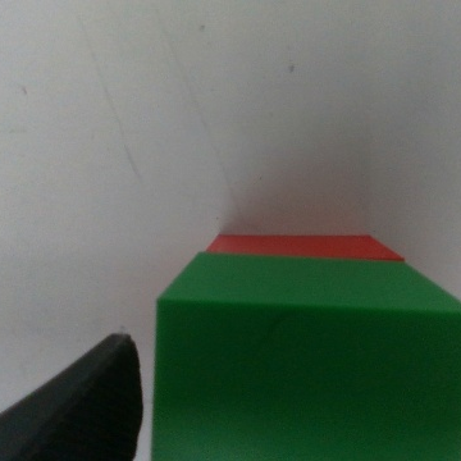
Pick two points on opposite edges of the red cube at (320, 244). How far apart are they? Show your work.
Real size ≈ 5.3 cm
Opposite edges: (214, 240), (390, 248)
Size in pixels = sqrt((390 - 214)^2 + (248 - 240)^2) = 176 px
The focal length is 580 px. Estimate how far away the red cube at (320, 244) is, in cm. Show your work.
Distance = focal length * real size / size in pixels = 580 * 5.3 / 176 = 17.5 cm
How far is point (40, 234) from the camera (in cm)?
18.0
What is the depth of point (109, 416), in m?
0.103
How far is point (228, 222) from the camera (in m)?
0.181
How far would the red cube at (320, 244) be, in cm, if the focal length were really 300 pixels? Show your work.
Distance = focal length * real size / size in pixels = 300 * 5.3 / 176 = 9.0 cm
